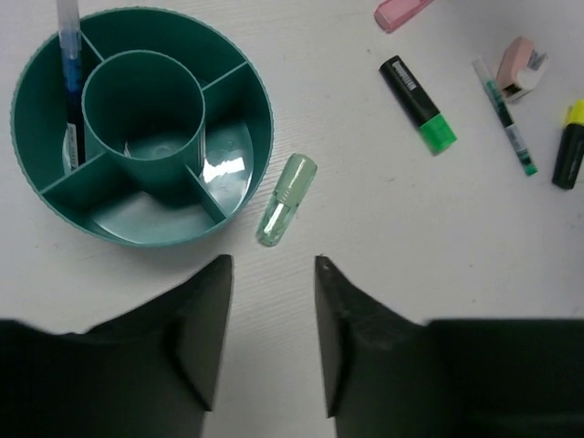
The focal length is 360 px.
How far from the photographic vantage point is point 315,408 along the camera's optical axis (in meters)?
0.31

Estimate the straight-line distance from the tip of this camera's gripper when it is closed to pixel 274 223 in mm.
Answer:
171

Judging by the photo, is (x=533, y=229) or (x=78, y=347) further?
(x=533, y=229)

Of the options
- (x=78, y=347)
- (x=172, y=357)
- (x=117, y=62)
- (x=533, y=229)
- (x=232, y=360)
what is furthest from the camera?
(x=533, y=229)

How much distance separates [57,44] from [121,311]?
19.2 cm

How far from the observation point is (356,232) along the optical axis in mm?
339

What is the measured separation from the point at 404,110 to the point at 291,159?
13.5 centimetres

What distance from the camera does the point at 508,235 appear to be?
0.38 metres

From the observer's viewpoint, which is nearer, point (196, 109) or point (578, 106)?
point (196, 109)

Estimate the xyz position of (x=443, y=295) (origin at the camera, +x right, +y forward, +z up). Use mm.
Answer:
(156, 352, -72)

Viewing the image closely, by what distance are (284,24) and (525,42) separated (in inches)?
10.44

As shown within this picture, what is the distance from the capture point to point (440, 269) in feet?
1.16

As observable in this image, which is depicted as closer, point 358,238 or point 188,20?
point 188,20

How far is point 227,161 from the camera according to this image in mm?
303

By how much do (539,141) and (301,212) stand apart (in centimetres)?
29.5

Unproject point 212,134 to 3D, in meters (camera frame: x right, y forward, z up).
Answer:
(-0.062, 0.302, 0.074)

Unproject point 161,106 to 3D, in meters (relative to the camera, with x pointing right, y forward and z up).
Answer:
(-0.083, 0.239, 0.078)

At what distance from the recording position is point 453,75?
38.5 cm

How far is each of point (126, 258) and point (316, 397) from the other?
20.1 cm

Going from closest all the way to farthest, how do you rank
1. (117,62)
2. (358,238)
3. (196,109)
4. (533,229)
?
(117,62), (196,109), (358,238), (533,229)

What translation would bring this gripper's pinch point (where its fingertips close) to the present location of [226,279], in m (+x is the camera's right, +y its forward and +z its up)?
(-0.016, -0.016, -0.005)

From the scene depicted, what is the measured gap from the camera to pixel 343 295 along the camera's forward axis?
9.9 cm

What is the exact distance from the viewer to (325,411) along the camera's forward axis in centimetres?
31.3

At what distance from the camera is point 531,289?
0.38 metres

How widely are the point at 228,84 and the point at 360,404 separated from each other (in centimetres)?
22.8

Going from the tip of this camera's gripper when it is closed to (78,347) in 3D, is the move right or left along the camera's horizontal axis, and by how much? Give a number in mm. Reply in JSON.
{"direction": "left", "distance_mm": 20}

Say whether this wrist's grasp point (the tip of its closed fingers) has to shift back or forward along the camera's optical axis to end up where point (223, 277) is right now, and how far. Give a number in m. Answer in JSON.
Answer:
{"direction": "back", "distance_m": 0.025}
